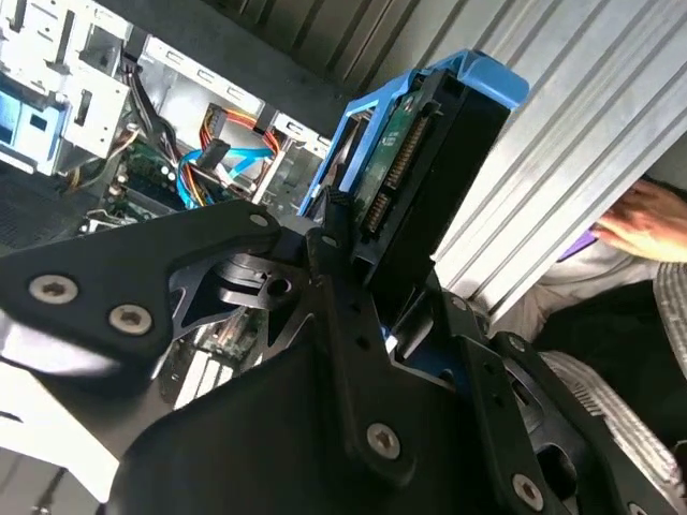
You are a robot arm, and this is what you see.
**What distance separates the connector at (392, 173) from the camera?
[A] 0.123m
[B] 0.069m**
A

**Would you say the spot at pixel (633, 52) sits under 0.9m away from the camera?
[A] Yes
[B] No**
A

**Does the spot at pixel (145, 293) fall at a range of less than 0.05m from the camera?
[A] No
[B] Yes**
A

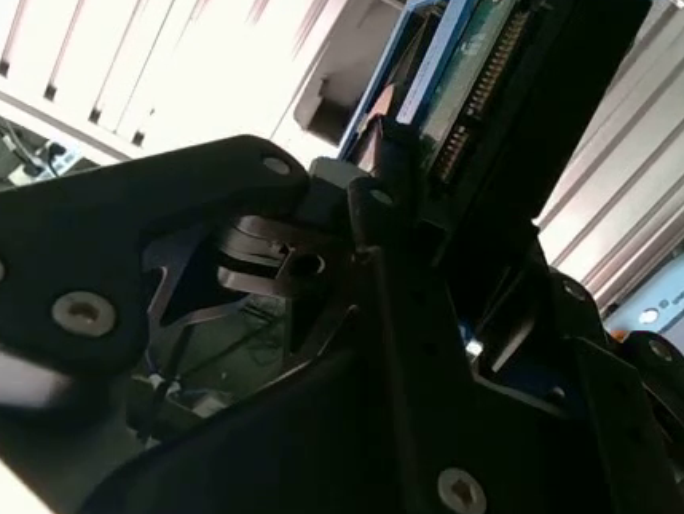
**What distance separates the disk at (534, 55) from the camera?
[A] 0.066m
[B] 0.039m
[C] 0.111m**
C

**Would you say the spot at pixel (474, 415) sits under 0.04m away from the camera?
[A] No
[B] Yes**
A

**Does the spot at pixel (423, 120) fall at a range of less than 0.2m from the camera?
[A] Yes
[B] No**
A

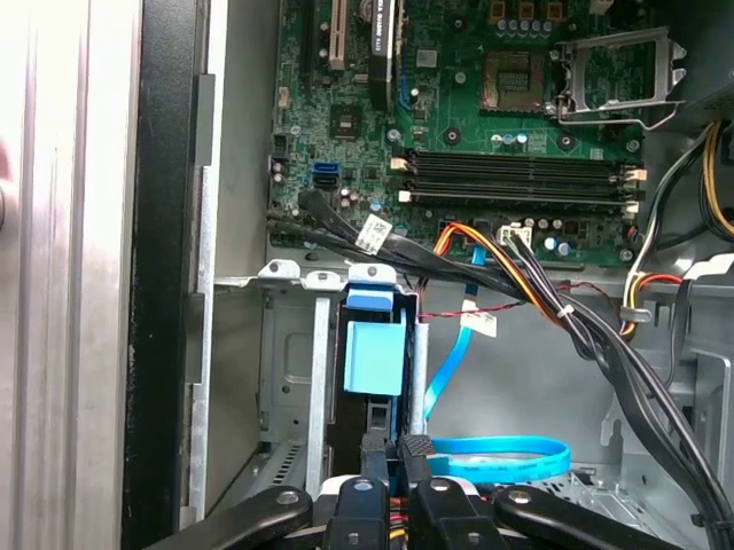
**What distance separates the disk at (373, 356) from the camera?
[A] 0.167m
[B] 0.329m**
A

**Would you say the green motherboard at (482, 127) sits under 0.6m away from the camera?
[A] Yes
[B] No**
A

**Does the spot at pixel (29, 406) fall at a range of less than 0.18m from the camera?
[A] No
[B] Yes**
A

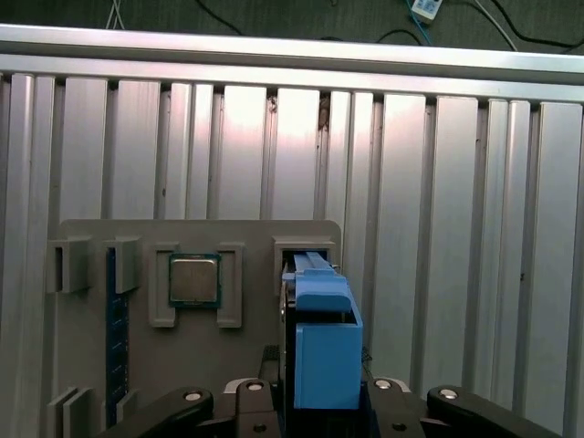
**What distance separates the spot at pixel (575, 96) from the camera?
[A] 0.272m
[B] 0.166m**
A

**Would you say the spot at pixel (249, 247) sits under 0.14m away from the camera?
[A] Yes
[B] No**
B

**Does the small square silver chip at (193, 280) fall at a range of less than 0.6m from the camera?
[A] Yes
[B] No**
A

